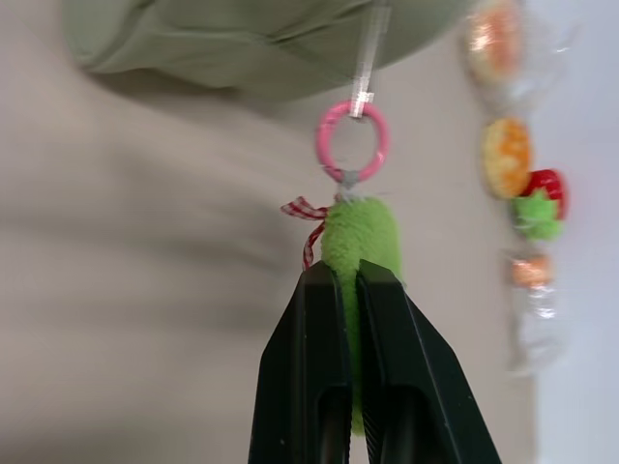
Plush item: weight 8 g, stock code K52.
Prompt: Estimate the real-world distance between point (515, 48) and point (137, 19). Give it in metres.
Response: 0.463

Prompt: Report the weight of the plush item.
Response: The plush item weighs 8 g.

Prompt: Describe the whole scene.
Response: A dark two-fingered gripper holds a fuzzy green plush item with a pink ring and a red checkered ribbon over a pale surface. A grey-green fabric object sits at the top. Several small colourful items, some seemingly in clear wrapping, lie blurred along the right side.

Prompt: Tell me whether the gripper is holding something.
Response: Yes, it is.

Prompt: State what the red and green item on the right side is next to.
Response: A round orange and white item

